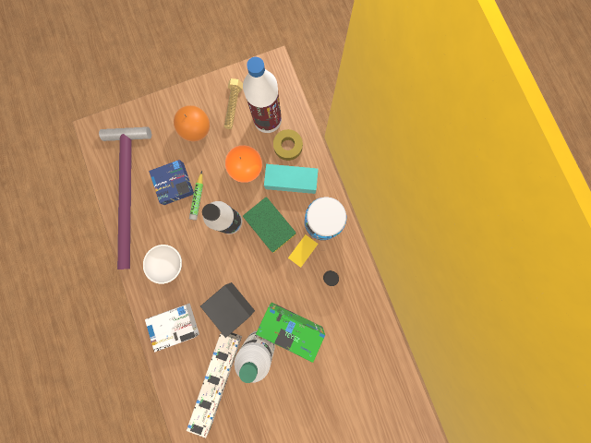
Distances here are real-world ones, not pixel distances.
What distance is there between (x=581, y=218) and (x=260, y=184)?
0.558 m

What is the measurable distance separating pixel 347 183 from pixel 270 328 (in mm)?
947

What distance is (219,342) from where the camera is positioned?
0.646m

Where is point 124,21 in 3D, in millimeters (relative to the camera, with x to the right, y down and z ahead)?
(-904, -1055, 1625)

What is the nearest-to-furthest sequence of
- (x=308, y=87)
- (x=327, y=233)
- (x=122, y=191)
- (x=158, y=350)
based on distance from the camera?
1. (x=327, y=233)
2. (x=158, y=350)
3. (x=122, y=191)
4. (x=308, y=87)

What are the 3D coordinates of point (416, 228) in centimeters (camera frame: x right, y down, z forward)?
(33.6, 1.9, 85.7)

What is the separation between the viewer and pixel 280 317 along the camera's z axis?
2.018ft

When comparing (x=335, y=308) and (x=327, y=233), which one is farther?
(x=335, y=308)

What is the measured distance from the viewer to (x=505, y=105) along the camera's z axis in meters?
0.416

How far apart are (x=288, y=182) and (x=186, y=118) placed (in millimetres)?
260

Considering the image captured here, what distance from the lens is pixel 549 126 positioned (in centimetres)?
37.8

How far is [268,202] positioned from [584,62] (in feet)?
6.364

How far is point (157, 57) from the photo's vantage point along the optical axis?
1600 mm

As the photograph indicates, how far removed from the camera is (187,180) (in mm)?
708

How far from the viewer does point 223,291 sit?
628 millimetres

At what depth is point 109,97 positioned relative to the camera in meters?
1.577

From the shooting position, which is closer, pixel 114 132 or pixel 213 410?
pixel 213 410

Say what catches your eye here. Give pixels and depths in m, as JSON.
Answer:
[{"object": "hammer", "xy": [125, 185], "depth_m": 0.701}, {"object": "bowl", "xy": [162, 264], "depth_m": 0.699}, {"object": "bottle", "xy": [222, 218], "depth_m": 0.578}, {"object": "sponge", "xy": [270, 224], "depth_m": 0.676}]
